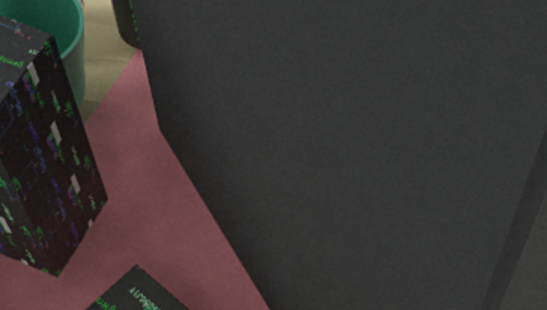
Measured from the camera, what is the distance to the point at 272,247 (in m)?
0.608

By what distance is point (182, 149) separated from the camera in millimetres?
740

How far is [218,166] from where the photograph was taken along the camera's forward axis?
0.649m

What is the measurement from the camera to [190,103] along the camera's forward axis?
0.643 metres

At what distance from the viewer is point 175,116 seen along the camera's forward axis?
27.94 inches

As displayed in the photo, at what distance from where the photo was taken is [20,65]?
0.592m

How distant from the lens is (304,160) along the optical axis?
18.30 inches
